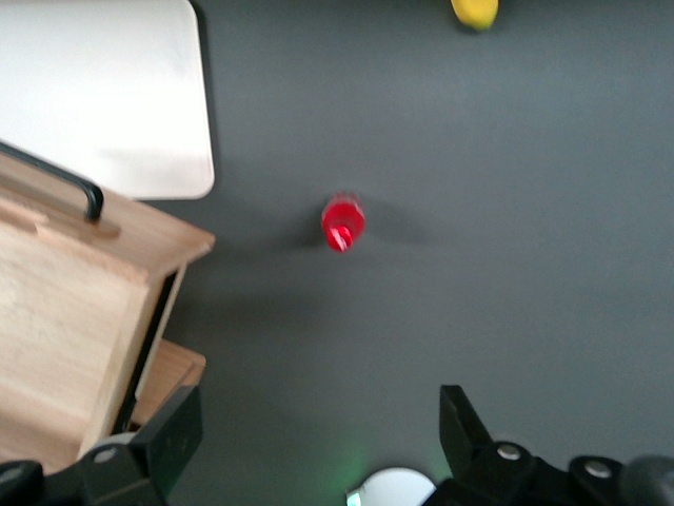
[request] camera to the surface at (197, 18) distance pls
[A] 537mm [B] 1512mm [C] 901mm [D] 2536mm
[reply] A
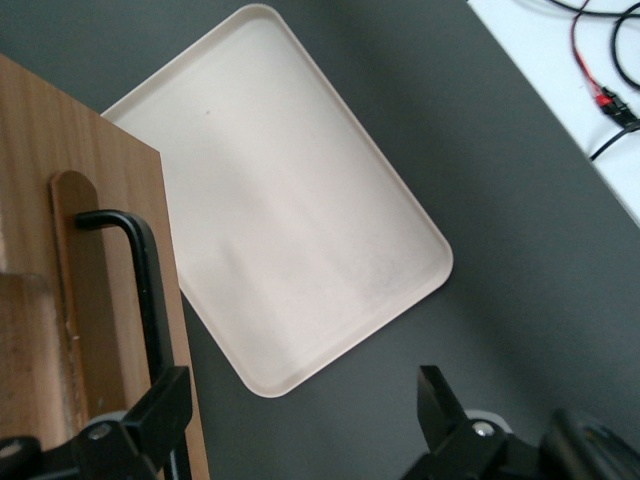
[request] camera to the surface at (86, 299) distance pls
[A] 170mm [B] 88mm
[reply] A
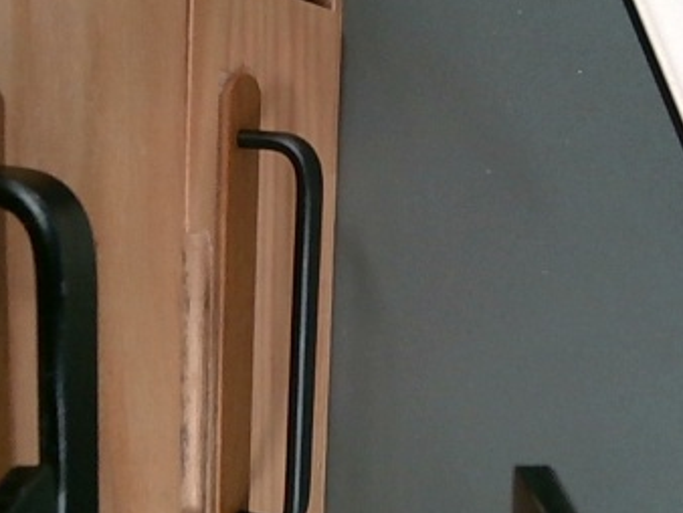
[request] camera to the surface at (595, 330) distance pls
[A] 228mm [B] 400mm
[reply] B
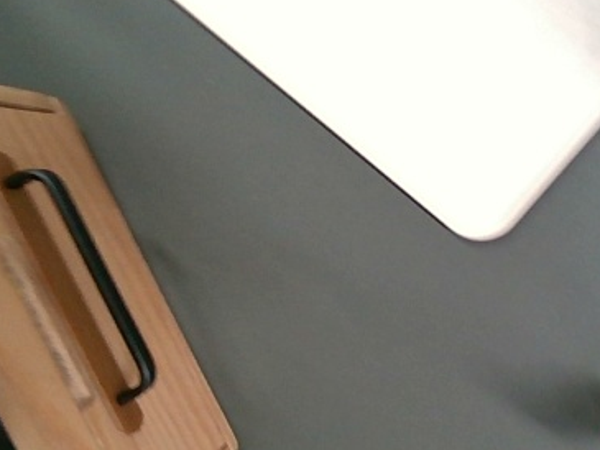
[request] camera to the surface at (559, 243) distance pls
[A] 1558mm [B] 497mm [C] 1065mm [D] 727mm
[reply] B
